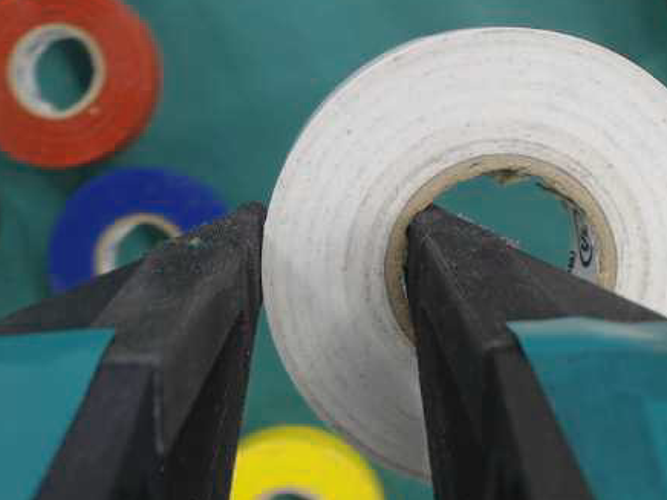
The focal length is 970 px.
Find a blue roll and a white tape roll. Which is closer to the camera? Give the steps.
Blue roll: at (126, 199), depth: about 38.1 cm
White tape roll: at (452, 107), depth: about 14.4 cm
Compare the depths: 14.4 < 38.1
Closer: white tape roll
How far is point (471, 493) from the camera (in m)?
0.107
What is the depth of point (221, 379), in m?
0.133
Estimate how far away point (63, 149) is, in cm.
38.2
